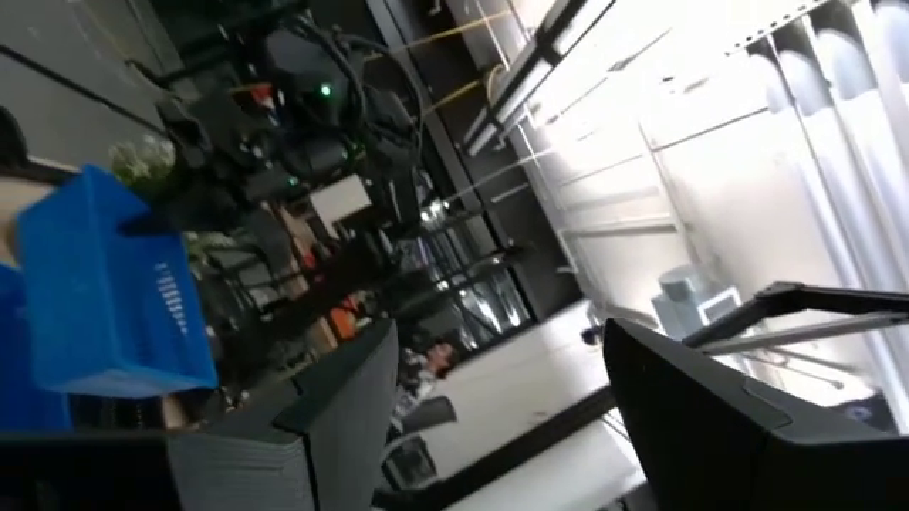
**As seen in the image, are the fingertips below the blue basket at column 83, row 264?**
Yes.

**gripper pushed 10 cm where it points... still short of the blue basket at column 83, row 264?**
Yes.

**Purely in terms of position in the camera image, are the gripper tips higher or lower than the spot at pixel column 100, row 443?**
Higher.

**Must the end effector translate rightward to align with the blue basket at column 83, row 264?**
No.

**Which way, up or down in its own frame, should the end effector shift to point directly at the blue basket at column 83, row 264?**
Down.

